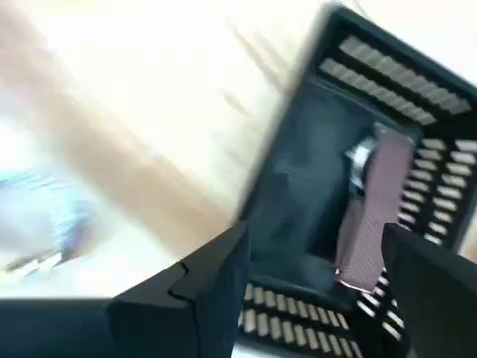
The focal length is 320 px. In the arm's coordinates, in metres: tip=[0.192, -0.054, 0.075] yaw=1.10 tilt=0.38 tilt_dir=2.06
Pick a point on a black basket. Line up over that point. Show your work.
Black basket: at (301, 179)
Spot straight below the gripper: (272, 205)
Offset right in the image ≈ 0.018 m
Offset up in the image ≈ 0.016 m
Image right, in the arm's axes = (cos(yaw), sin(yaw)) = (cos(1.10), sin(1.10)) = (0.454, 0.891)
Image up, in the arm's axes = (-sin(yaw), cos(yaw)) = (-0.891, 0.454)
Move = offset right * image right + offset up * image up = 0.018 * (0.454, 0.891) + 0.016 * (-0.891, 0.454) = (-0.006, 0.023) m
Target = tip + move = (0.192, -0.054) + (-0.006, 0.023) = (0.186, -0.031) m
Length of the move = sqrt((-0.006)^2 + 0.023^2) = 0.024 m
Already lined up (within 0.02 m)? 0.024 >= 0.02, so no
